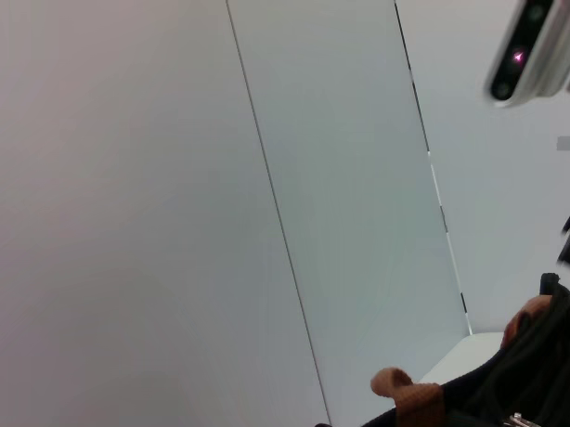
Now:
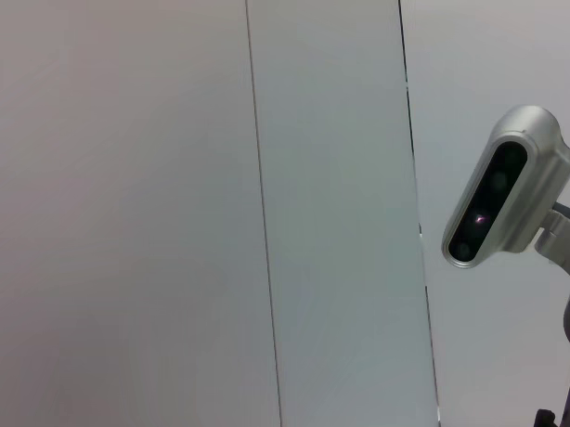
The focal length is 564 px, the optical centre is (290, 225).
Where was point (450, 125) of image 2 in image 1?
[442, 25]
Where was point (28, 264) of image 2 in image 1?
[36, 210]
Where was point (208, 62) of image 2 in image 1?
out of view
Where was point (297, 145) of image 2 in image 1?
[284, 66]
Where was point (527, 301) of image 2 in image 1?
[540, 190]
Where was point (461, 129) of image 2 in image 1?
[453, 27]
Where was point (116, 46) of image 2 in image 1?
out of view
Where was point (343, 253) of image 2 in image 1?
[347, 170]
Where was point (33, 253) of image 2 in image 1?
[40, 200]
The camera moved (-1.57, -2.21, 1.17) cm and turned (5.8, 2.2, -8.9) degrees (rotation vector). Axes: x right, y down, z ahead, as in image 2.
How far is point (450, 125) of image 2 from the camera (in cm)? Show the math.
Same point in image 1: (442, 25)
Lens distortion: small
Corrected for the turn = (442, 25) rotated by (-5.8, -2.2, 8.9) degrees = (439, 112)
Parallax in y = 112 − 125 = -13 px
Pixels from centre = 112 − 225 = -113 px
Depth = (focal length × move down − pixels from centre × move ahead) ÷ parallax = (564 × (-2.21) − (-113) × 1.17) ÷ (-13) = (-1246.44 − (-132.21)) ÷ (-13) = -1114.23 ÷ (-13) = 85.7 cm
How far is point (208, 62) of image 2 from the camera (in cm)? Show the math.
Same point in image 1: out of view, so can't triangulate
Estimated depth ≈ 50.1 cm
